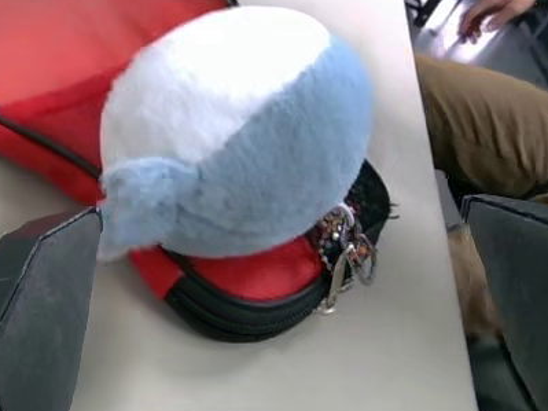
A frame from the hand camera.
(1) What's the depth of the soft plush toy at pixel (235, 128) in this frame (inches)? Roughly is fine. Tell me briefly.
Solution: The range from the camera to the soft plush toy at pixel (235, 128) is 5in.
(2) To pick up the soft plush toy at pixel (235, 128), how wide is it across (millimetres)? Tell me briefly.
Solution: To fit around the soft plush toy at pixel (235, 128), the fingers should spread 78mm.
